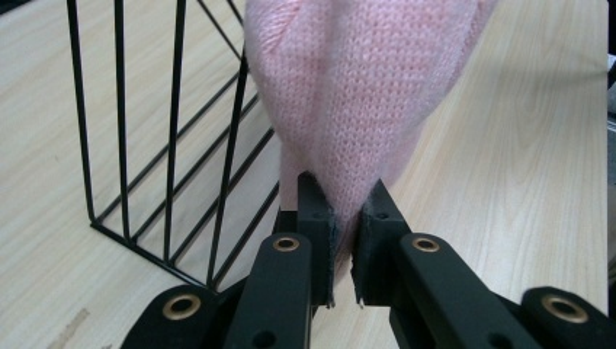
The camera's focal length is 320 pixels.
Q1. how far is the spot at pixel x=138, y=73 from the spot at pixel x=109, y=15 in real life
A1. 10.6 centimetres

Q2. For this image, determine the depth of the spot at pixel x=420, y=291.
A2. 6.0 centimetres

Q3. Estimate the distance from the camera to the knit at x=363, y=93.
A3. 7.6 centimetres

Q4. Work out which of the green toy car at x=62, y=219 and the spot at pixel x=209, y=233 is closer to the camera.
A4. I can't spot any green toy car.

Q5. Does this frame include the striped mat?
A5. no

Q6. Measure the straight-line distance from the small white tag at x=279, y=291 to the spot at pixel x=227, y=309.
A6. I can't spot any small white tag.

